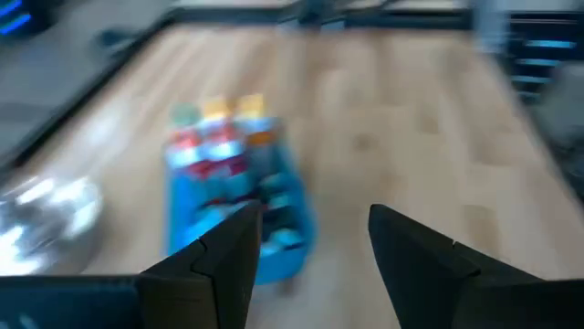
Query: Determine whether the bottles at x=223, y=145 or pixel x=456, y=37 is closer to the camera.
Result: the bottles at x=223, y=145
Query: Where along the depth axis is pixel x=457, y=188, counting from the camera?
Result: 14.8 in
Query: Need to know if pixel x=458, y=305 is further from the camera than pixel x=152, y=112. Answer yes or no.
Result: no
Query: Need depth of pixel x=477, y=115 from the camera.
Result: 18.5 in
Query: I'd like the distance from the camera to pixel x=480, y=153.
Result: 16.3 in
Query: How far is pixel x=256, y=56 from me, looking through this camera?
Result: 24.5 in
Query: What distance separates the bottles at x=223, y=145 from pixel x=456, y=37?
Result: 24.4 in
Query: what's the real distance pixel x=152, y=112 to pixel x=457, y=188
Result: 19.0 in
